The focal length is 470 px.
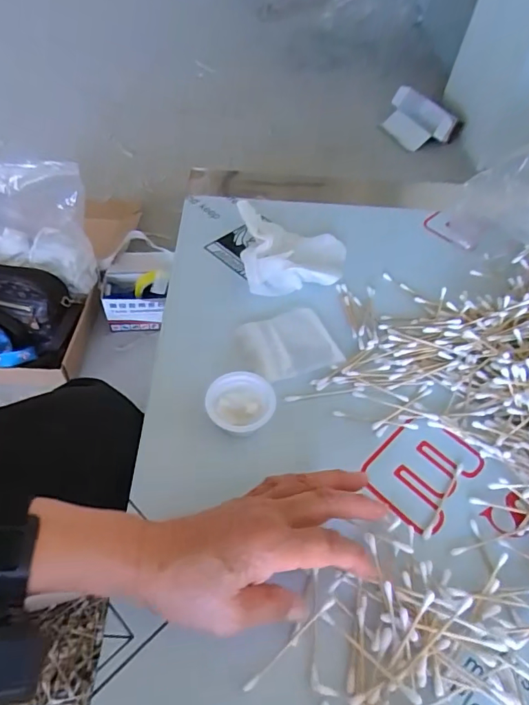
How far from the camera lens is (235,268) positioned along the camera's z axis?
1.656ft

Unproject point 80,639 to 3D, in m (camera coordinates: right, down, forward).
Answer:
(-0.248, 0.389, 0.637)

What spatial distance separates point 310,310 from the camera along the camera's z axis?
0.464 m

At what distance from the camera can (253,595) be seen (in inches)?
10.60

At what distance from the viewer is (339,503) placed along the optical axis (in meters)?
0.299

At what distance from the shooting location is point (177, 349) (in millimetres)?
418

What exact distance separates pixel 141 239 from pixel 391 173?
0.956 m

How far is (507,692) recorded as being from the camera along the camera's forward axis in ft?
0.941

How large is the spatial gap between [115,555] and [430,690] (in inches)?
8.04

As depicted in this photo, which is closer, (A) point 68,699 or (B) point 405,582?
(B) point 405,582

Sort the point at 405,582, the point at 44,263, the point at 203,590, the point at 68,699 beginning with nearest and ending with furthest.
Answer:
the point at 203,590 < the point at 405,582 < the point at 68,699 < the point at 44,263

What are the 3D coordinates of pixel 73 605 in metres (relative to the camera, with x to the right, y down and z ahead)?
(-0.273, 0.361, 0.673)

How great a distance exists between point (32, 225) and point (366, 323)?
73.5 cm

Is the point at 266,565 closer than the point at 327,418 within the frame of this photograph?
Yes

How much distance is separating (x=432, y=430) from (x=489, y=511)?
0.238 feet

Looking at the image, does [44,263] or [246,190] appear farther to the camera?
[44,263]

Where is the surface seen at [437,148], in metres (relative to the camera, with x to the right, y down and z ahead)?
(0.564, -0.665, 1.534)

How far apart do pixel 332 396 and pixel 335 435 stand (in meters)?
0.036

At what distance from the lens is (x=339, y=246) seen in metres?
0.526

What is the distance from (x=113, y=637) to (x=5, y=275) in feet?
2.500

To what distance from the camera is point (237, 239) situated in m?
0.534

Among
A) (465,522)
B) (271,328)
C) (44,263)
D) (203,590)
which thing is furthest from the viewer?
(44,263)

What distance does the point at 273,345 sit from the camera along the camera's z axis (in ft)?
1.420
